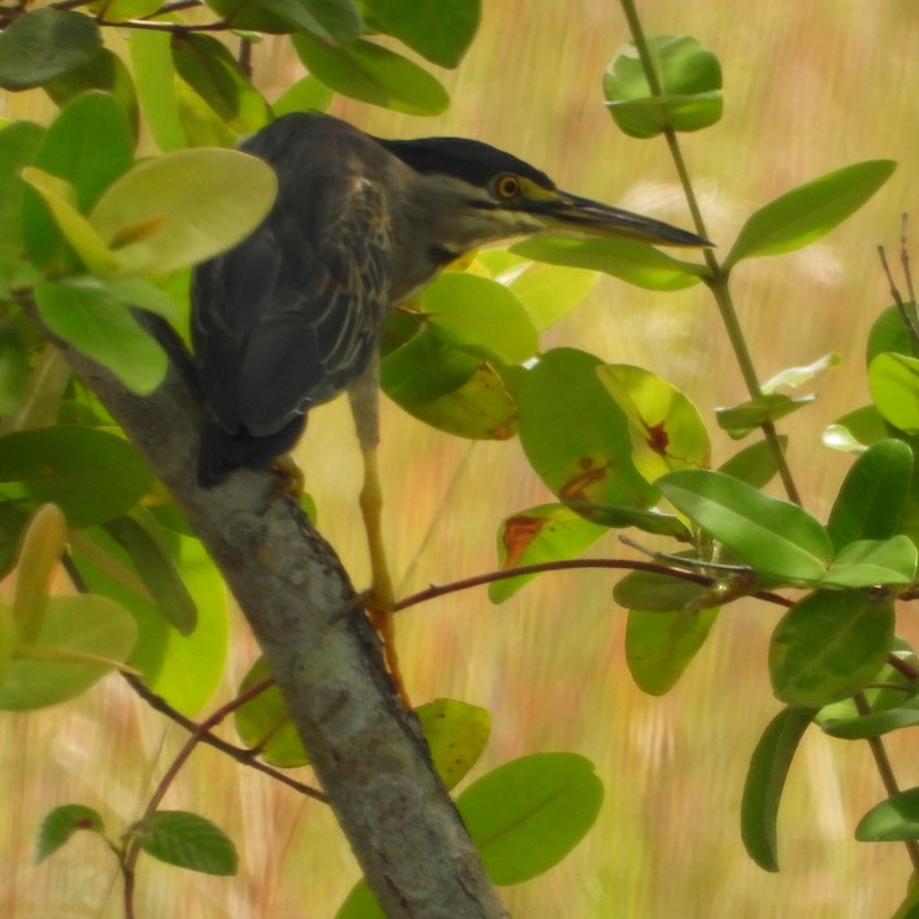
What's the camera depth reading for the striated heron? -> 83.7 cm
